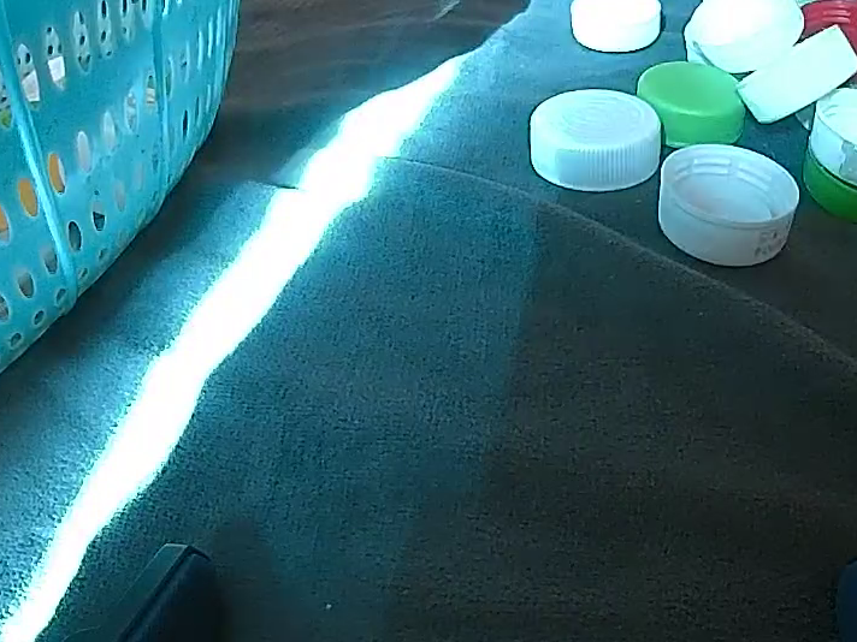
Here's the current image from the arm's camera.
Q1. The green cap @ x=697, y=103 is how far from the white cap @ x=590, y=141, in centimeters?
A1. It's about 3.2cm.

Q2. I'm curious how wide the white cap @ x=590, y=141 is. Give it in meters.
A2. The white cap @ x=590, y=141: about 0.030m.

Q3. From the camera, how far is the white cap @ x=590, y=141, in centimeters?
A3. Around 16.1cm.

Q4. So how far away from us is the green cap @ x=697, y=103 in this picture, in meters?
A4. Roughly 0.172m.

